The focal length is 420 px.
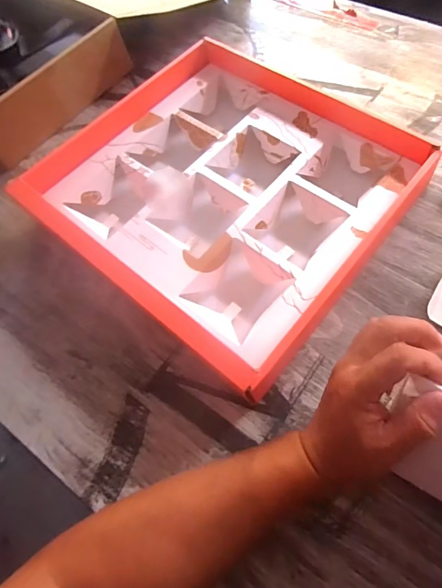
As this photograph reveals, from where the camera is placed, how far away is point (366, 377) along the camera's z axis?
29.6 centimetres

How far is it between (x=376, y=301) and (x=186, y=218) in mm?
245

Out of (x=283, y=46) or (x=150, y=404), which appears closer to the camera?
(x=150, y=404)

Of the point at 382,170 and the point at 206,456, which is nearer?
the point at 206,456

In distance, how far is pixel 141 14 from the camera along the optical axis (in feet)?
2.176

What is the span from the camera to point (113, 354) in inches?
18.50

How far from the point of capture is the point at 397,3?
92.6 cm

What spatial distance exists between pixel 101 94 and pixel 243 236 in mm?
379

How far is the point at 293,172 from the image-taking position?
18.83 inches

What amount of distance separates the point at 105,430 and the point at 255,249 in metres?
0.229

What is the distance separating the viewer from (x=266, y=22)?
0.677 meters

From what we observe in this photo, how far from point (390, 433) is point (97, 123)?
18.93 inches

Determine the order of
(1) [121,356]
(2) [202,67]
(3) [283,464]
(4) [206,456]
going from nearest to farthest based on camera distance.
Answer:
(3) [283,464] < (4) [206,456] < (1) [121,356] < (2) [202,67]

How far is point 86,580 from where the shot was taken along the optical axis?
322 millimetres

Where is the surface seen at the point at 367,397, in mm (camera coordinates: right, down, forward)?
(106, 73, 295)

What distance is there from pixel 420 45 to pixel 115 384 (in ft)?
2.107

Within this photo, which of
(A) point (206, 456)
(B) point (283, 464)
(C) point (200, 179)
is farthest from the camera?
(C) point (200, 179)

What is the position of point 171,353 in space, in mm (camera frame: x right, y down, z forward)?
(-48, 60, 456)

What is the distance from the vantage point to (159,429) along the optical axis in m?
0.430

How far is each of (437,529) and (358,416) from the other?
0.147 m

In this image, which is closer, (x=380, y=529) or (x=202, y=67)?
(x=380, y=529)

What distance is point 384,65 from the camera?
0.580 m

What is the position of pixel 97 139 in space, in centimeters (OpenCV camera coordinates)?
(-15.1, -19.7, 53.9)
